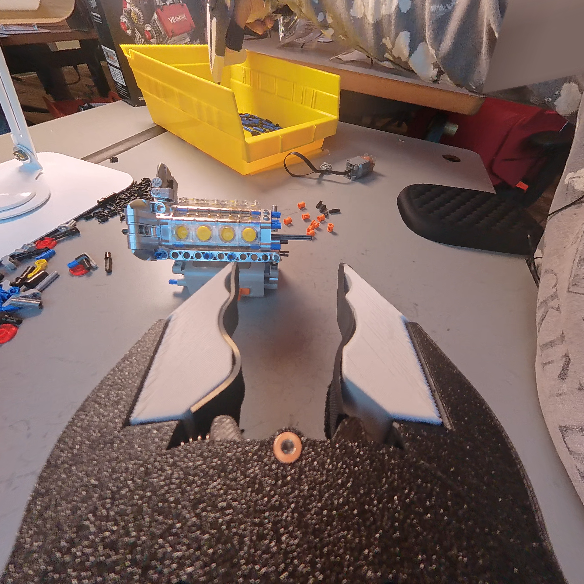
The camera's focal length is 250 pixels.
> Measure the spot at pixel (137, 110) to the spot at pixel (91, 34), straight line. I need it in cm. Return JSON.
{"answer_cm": 156.4}
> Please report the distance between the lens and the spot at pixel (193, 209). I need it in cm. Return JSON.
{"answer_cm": 18.3}
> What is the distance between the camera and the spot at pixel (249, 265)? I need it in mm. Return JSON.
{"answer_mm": 199}
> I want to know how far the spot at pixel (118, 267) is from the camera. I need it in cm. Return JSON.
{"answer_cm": 23.2}
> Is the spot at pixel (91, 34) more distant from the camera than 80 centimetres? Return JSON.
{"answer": true}
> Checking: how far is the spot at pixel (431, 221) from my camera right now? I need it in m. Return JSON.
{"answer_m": 0.304}
